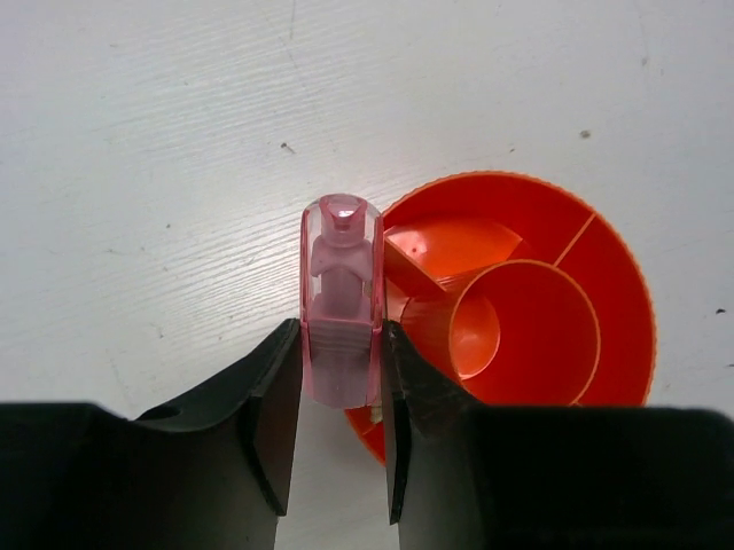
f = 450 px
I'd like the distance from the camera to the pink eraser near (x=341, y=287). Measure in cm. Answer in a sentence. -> Seen from the camera, the pink eraser near (x=341, y=287) lies at a depth of 13.7cm.
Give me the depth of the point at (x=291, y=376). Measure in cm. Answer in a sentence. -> The point at (x=291, y=376) is at a depth of 9.5cm.
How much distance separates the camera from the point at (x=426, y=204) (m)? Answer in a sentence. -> Looking through the camera, the point at (x=426, y=204) is about 0.232m away.
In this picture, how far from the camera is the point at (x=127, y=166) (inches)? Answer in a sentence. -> Relative to the camera, the point at (x=127, y=166) sits at a depth of 11.0in.
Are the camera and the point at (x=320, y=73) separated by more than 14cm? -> yes
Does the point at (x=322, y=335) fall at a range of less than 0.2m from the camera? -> yes
